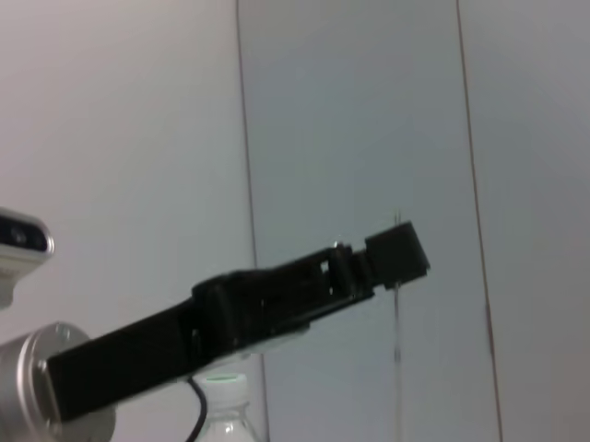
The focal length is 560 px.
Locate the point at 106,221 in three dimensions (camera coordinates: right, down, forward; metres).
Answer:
(-0.269, -0.002, 0.774)

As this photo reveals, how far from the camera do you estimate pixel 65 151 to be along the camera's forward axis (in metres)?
0.757

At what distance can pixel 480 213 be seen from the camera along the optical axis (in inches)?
21.73

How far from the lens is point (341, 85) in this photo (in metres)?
0.710

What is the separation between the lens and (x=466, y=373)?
0.566 meters

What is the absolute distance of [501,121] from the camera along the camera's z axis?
20.97 inches

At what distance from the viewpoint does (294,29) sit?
0.790 meters

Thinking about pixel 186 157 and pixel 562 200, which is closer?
pixel 562 200

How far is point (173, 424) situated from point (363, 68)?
54.9 cm

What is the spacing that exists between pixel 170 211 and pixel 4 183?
0.215 meters

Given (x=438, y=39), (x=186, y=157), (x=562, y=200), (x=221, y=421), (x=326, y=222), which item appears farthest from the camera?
(x=186, y=157)

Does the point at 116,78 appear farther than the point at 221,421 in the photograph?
Yes

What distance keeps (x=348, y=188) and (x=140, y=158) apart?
313 millimetres

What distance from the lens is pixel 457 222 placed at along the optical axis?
22.55 inches

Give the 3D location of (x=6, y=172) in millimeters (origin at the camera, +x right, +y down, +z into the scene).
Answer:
(-375, -64, 719)

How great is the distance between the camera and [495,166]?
53.8cm

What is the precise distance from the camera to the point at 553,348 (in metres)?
0.496

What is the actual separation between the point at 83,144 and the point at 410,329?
498mm

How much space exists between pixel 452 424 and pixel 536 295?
0.171m

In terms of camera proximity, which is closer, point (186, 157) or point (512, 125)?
point (512, 125)

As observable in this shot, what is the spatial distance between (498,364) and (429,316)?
0.089 meters

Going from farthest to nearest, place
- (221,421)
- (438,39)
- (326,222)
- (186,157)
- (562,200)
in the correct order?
(186,157), (326,222), (438,39), (562,200), (221,421)

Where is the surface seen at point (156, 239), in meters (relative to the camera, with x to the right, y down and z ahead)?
(-0.209, 0.025, 0.806)
